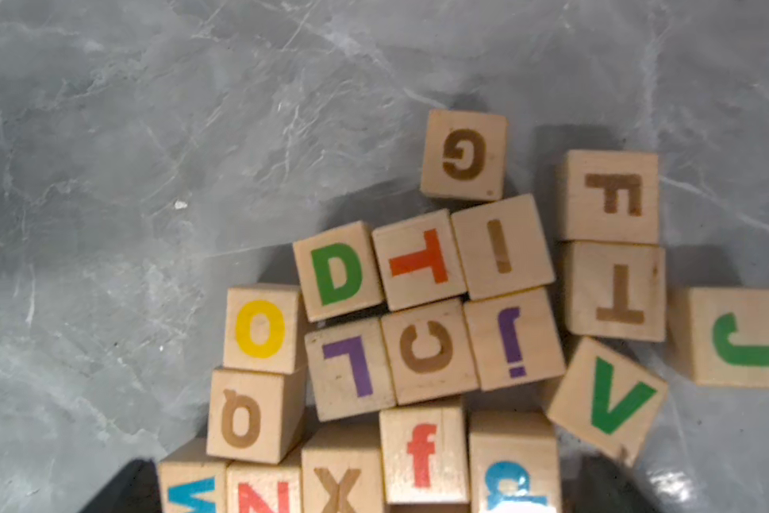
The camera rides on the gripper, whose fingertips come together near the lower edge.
how far forward along the gripper's axis is the light-wood letter block @ (x=732, y=326) relative to the finger tips
Measure in inches.
=> 2.8 inches.
How far left or right should I steer the arm to line up with the light-wood letter block @ (x=732, y=326) (inches)?
=> Right 4.8 inches.
